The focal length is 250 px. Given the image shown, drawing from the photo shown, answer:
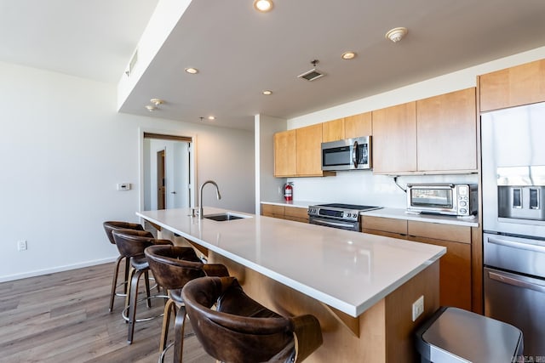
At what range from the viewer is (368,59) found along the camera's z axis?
2.28m

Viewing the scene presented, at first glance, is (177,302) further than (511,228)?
No

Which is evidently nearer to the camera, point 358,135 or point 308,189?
point 358,135

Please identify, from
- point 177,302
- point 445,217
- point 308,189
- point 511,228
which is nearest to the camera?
point 177,302

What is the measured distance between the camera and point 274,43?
79.0 inches

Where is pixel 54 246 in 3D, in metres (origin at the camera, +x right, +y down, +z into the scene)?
(-3.06, 0.91, 3.50)

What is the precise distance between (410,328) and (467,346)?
7.8 inches

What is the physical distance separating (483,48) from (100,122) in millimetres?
4756

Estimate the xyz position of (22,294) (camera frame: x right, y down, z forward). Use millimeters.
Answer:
(-2846, 1290, 2838)

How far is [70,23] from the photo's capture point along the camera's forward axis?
7.87 ft

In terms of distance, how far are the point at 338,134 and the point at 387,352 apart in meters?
2.82

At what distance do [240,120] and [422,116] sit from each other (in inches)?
115

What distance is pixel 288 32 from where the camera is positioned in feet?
6.09

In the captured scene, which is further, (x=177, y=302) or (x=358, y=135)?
(x=358, y=135)

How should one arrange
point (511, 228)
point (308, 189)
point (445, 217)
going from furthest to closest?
1. point (308, 189)
2. point (445, 217)
3. point (511, 228)

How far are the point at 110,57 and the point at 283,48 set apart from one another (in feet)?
7.74

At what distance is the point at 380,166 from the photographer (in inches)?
117

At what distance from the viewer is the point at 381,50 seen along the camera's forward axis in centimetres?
213

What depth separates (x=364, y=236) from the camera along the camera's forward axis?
1.65 meters

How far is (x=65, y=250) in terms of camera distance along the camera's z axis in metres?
3.57

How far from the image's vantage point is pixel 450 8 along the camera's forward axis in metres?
1.63

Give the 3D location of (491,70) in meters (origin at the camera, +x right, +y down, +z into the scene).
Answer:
(2.11, -1.07, 2.40)

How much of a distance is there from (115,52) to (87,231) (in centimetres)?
257
